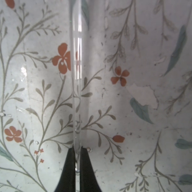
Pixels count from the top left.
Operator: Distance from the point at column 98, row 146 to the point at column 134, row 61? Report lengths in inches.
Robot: Looks like 3.0in.
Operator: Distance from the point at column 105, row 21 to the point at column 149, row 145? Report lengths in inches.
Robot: Looks like 4.3in.
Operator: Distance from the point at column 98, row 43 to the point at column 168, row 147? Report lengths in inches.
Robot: Looks like 4.5in.
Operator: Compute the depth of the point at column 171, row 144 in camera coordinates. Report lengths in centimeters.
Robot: About 11.9cm.
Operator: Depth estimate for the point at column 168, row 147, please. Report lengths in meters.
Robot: Looks like 0.119m.
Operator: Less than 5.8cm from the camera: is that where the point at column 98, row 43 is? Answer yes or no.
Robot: No.
